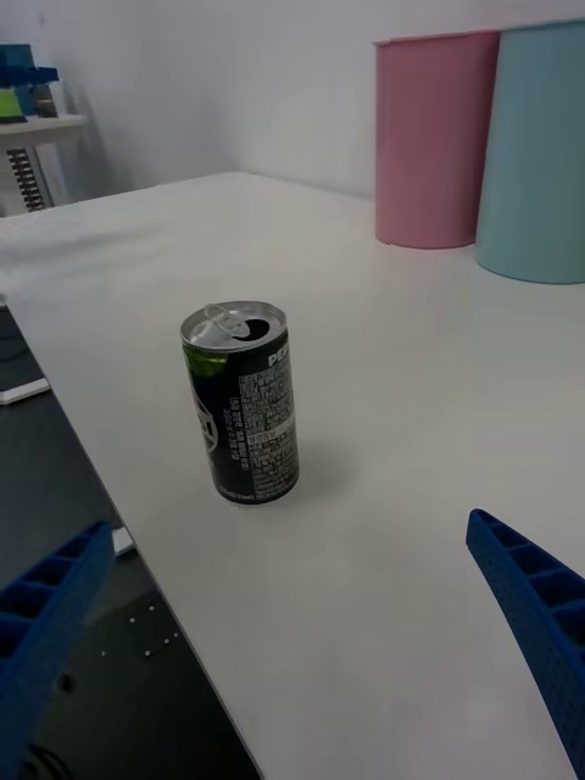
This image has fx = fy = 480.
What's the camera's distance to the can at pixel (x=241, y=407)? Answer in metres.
0.231 m.

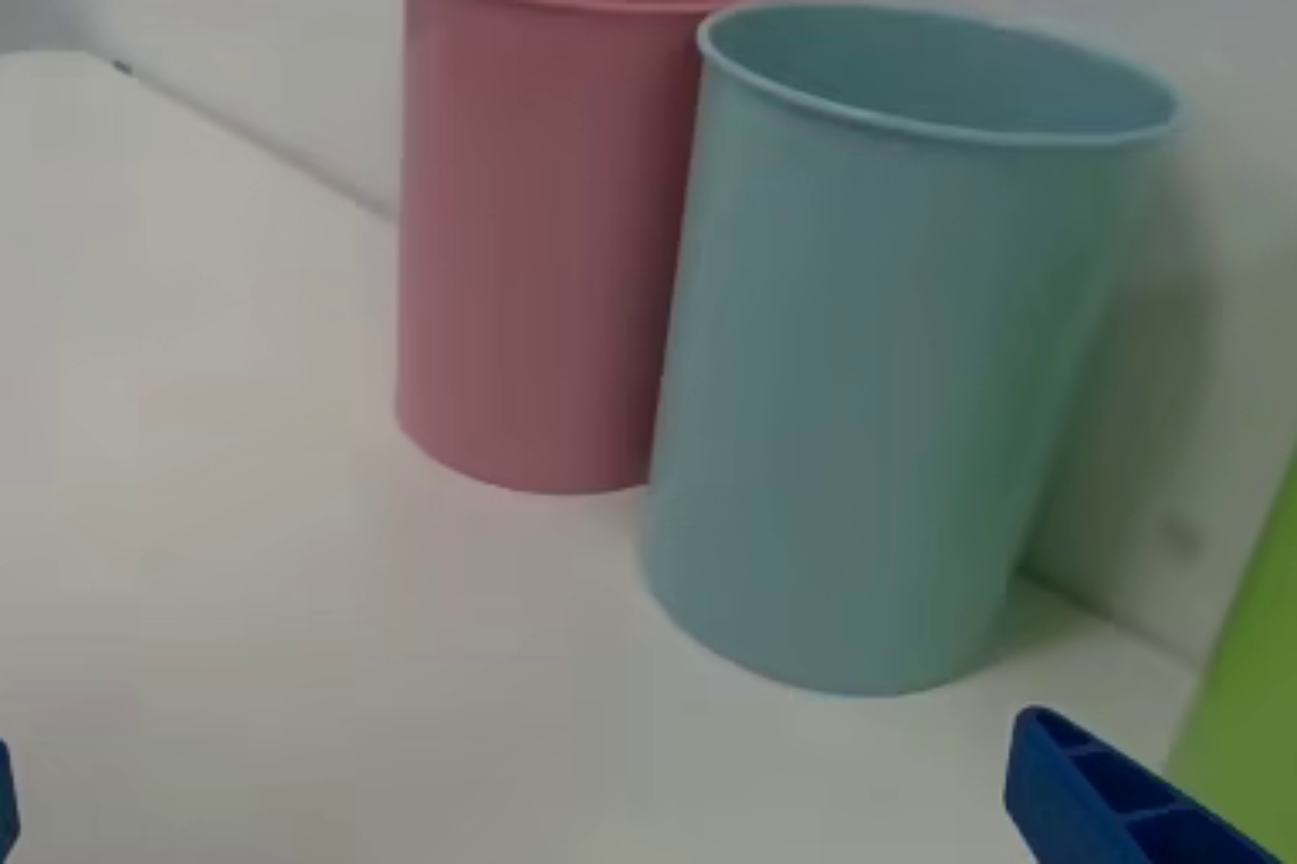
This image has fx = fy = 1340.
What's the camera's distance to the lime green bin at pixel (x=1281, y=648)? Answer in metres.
0.364 m.

